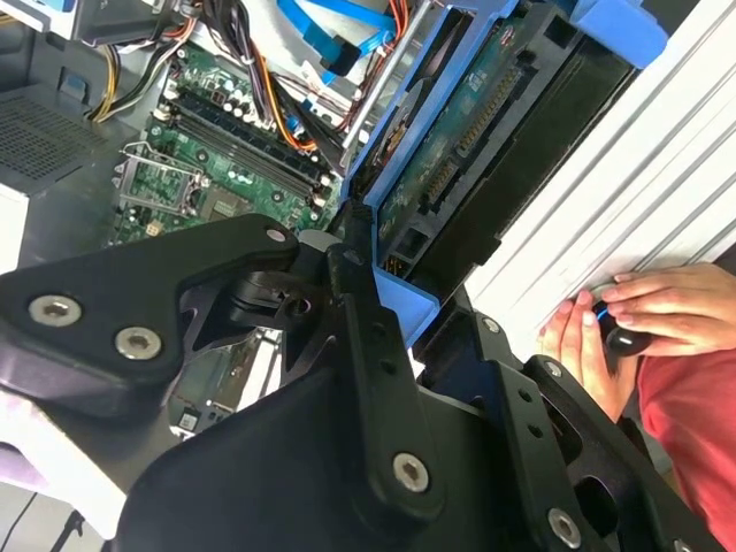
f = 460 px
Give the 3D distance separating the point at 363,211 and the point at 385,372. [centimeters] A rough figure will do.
Roughly 8cm.
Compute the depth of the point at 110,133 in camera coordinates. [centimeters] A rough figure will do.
38cm or so.
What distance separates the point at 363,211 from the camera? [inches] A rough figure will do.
Looks like 6in.
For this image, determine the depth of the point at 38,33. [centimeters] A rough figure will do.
Estimated at 37cm.
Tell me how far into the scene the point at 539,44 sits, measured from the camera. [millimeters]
96mm.
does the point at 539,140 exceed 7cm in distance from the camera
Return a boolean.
true
